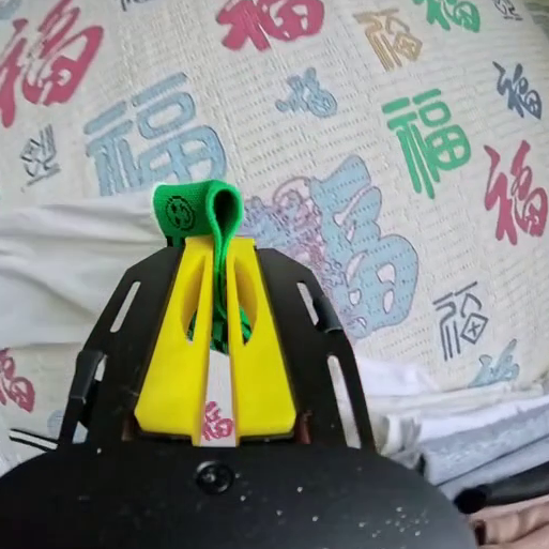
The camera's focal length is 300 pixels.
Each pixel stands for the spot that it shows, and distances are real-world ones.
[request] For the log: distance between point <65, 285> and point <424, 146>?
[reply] I get 42 cm.
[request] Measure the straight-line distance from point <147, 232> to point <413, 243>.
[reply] I'd say 27 cm.
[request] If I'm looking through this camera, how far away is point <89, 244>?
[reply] 28 cm.
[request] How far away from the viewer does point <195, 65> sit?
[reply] Depth: 27 cm.
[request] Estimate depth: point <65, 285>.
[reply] It's roughly 28 cm from the lens.
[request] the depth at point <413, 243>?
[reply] It's roughly 30 cm from the lens.
